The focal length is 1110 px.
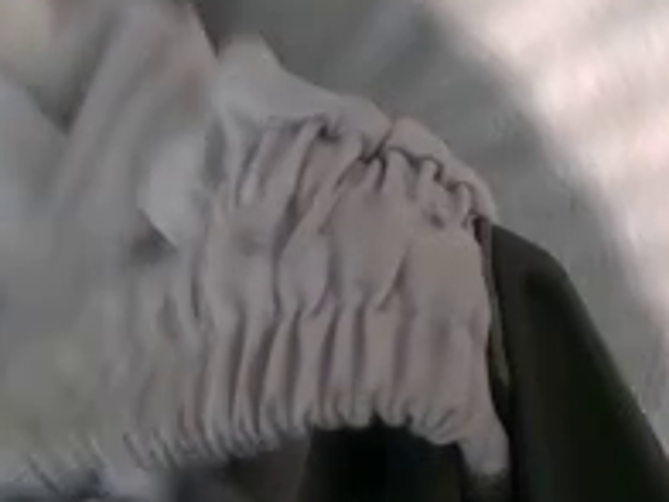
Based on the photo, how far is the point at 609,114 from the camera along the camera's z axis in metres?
0.41

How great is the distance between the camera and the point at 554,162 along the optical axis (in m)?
0.45

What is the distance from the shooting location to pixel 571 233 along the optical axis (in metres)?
0.48

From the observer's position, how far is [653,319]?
1.543 feet

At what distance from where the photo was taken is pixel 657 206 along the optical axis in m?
0.42

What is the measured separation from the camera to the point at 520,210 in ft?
1.61

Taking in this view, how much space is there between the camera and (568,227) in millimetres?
476
